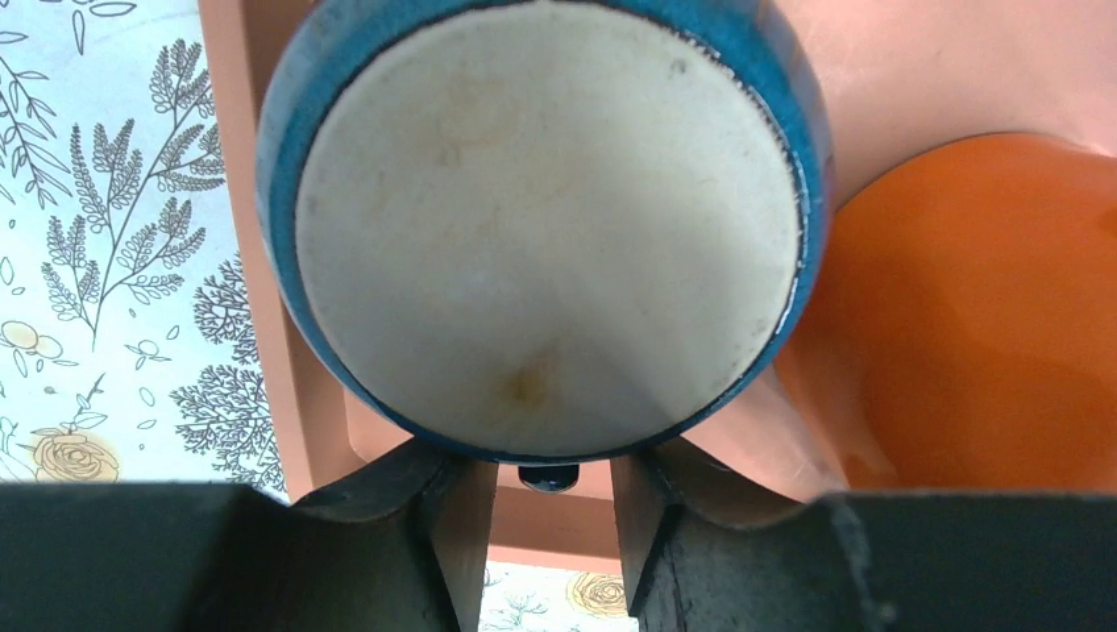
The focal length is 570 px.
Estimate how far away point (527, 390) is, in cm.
8.3
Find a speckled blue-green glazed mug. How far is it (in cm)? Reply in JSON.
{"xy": [544, 167], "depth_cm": 6.6}
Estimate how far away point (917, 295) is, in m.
0.102
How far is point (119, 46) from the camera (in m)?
0.130
